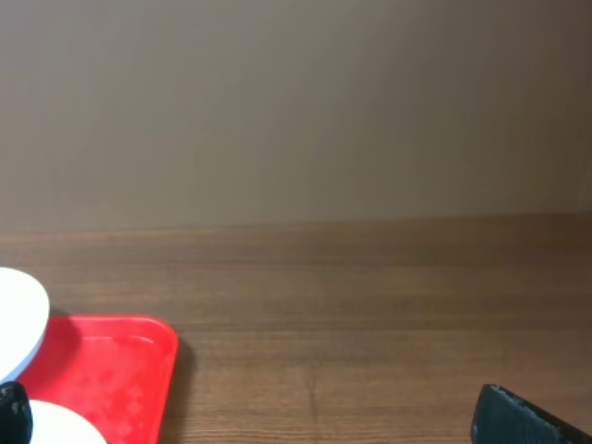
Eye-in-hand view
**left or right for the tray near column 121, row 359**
left

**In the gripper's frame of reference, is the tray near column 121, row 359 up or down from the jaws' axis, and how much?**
down by 7.1 inches

